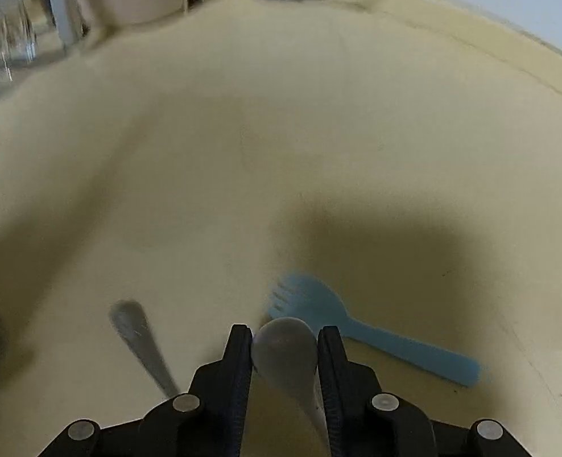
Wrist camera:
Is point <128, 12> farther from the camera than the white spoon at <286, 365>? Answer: Yes.
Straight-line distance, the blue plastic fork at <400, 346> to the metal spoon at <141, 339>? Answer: Roughly 12.2 cm.
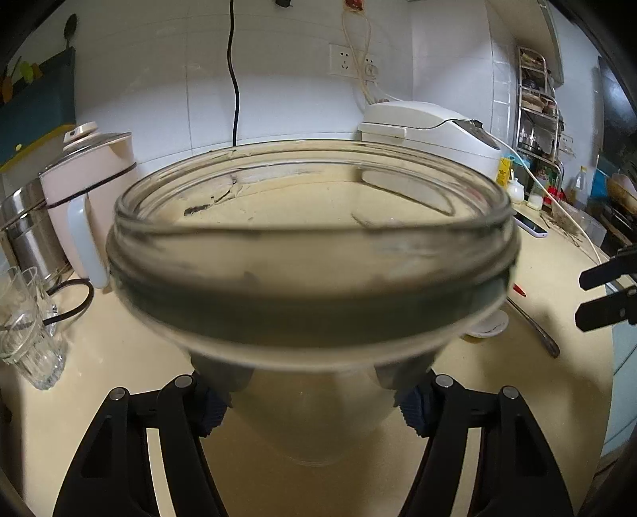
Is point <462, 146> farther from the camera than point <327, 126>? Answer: No.
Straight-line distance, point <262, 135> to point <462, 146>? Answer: Roughly 39.8 cm.
